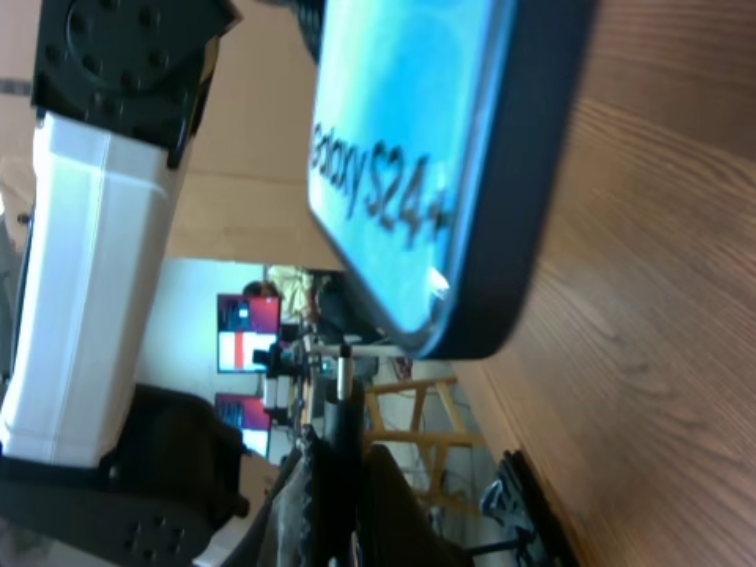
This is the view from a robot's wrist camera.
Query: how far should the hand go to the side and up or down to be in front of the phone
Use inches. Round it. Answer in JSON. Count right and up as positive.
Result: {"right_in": 0, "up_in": 3}
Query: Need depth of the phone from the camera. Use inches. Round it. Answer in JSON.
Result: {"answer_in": 2}
